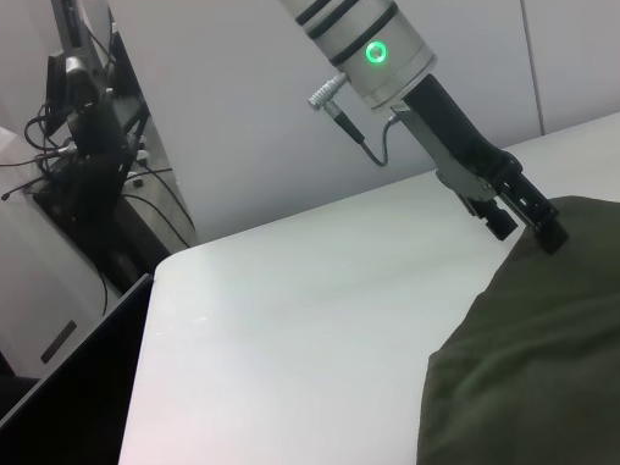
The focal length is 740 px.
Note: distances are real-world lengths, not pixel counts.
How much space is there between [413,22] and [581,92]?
0.653ft

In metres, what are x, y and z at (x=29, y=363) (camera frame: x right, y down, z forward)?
(-0.629, 0.294, 1.708)

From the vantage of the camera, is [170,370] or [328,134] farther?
[328,134]

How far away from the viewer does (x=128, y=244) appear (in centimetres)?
163.5

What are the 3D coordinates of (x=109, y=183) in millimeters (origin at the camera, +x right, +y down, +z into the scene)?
(-411, -100, 1539)

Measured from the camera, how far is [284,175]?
30.96 inches

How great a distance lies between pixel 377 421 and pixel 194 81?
0.43 meters

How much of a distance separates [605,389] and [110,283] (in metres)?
1.40

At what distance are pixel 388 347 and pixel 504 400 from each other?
104 mm

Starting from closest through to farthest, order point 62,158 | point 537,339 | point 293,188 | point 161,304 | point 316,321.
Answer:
1. point 537,339
2. point 316,321
3. point 161,304
4. point 293,188
5. point 62,158

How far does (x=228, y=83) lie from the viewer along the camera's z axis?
29.24 inches

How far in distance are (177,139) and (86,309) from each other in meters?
1.01

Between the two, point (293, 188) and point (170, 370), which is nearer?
point (170, 370)

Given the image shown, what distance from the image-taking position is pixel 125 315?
0.69m

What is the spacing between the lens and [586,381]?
413 millimetres

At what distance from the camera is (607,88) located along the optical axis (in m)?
0.78

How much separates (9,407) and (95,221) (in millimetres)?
690

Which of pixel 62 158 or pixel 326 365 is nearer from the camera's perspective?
pixel 326 365

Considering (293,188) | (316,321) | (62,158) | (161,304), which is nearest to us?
(316,321)

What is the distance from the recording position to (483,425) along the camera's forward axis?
406 millimetres

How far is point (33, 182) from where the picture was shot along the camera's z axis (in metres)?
1.60

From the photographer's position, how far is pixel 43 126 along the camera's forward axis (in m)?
1.64

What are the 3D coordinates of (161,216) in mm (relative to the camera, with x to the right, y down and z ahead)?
(-354, -38, 1786)
